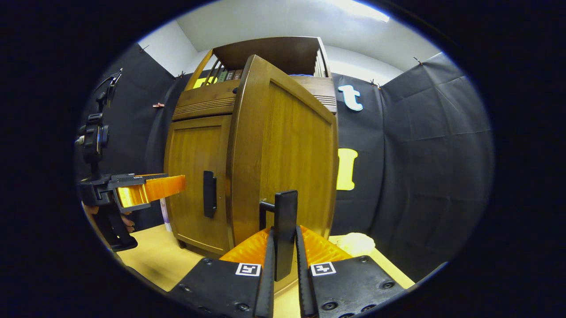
camera to the spot at pixel column 204, row 174 distance pls
(in metres) Leave out the unit. 0.333
Does the spot at pixel column 219, row 171 or the spot at pixel column 276, row 57 sit farther from the camera? spot at pixel column 276, row 57
Let me check the distance from the spot at pixel column 223, row 87 to the spot at pixel column 294, row 194. (in metres) Leave out the unit. 0.472
Measured from the camera, is the spot at pixel column 393, row 175 farther than the spot at pixel column 223, row 87? yes
Let me know the depth of the spot at pixel column 294, row 194. (in metres) Leave out the unit. 0.127
Along the viewing direction, how far away is the spot at pixel column 195, row 170, in metres? Leave out the unit. 0.376
